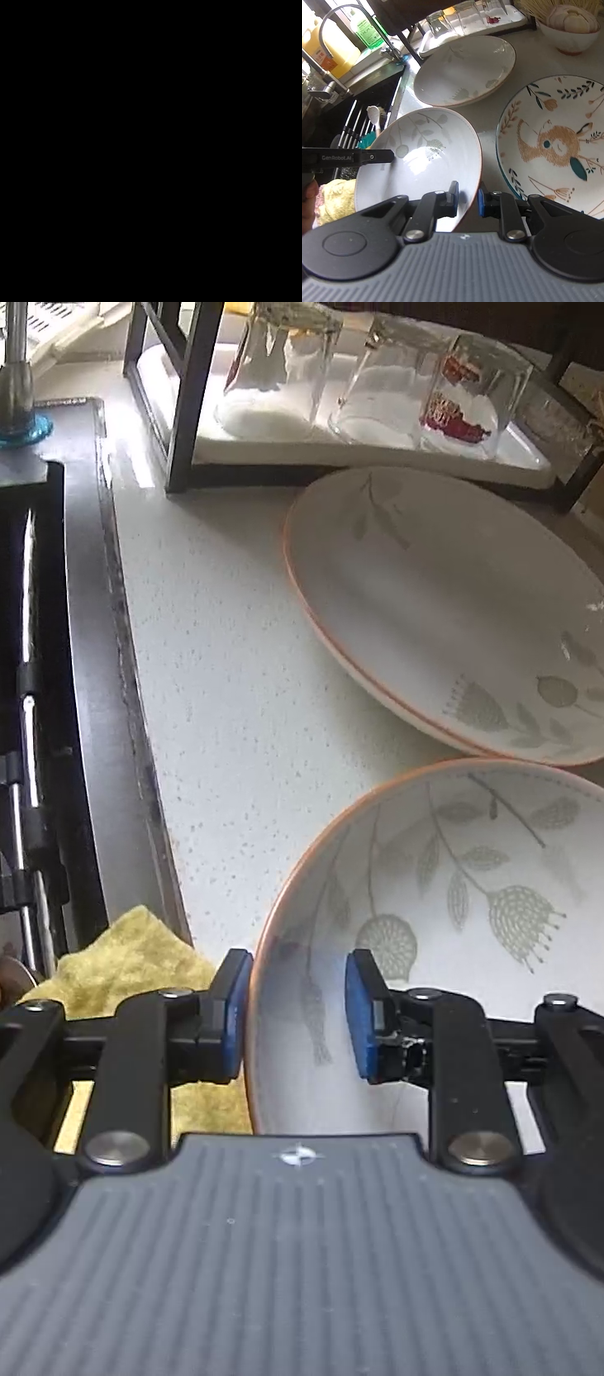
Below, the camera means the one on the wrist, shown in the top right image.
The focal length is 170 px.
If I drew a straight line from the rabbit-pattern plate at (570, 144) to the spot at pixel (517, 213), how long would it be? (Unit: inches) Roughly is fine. 6 in
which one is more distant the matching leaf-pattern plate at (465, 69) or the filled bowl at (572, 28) The matching leaf-pattern plate
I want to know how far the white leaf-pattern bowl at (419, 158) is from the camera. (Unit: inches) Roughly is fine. 8 in
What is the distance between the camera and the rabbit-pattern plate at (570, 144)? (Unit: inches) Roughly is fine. 6 in
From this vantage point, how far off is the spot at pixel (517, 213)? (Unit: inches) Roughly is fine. 3 in
